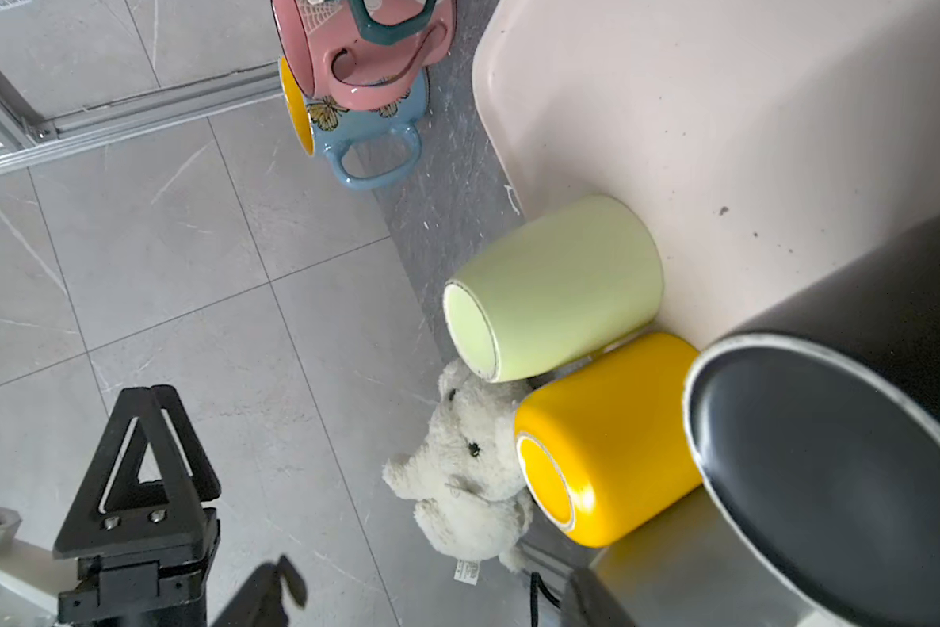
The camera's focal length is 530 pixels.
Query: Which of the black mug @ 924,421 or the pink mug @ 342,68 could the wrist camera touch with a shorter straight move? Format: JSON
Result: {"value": "the black mug"}
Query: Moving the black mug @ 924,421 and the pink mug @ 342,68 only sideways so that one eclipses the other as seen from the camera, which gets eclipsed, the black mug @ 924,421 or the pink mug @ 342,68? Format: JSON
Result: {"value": "the pink mug"}
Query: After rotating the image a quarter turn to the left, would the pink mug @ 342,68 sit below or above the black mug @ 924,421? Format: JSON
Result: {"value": "below"}
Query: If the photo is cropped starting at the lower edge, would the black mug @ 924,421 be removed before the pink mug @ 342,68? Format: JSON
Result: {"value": "yes"}
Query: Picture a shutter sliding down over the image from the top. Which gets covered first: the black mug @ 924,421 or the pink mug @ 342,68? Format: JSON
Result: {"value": "the pink mug"}
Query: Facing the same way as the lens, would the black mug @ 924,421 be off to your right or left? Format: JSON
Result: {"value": "right"}
